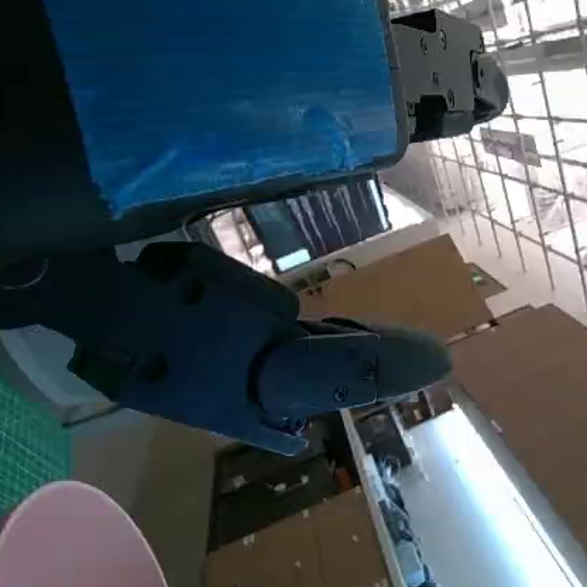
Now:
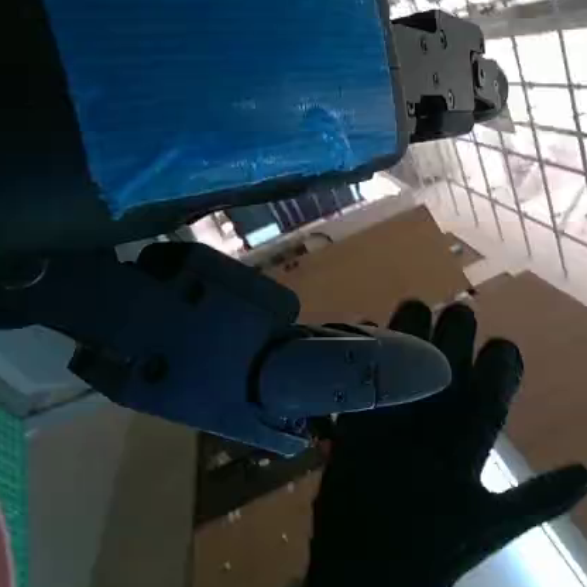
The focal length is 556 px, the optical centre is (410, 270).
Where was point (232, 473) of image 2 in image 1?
[247, 496]
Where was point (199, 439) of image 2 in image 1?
[217, 460]
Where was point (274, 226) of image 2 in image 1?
[303, 252]
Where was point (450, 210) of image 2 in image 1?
[474, 241]
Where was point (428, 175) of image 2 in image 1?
[452, 206]
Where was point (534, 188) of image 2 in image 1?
[558, 221]
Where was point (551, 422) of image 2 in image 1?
[572, 459]
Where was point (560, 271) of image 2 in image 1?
[584, 305]
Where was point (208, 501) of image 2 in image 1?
[223, 524]
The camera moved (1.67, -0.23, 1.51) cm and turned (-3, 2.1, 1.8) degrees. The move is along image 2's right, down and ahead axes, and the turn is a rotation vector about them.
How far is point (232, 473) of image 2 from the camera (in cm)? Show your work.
Same point in image 1: (247, 496)
Lens distortion: small
With the camera's turn undone = (247, 496) rotated by (3, -2.1, -1.8) degrees = (235, 470)
Parallax in x = 235 - 232 = 3 px, too small to triangulate
Estimated depth: about 280.2 cm
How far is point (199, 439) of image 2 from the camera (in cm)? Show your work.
Same point in image 1: (217, 460)
Lens distortion: small
With the camera's turn undone = (217, 460) rotated by (3, -2.1, -1.8) degrees = (203, 437)
Parallax in x = 203 - 199 = 4 px, too small to triangulate
Estimated depth: about 320.3 cm
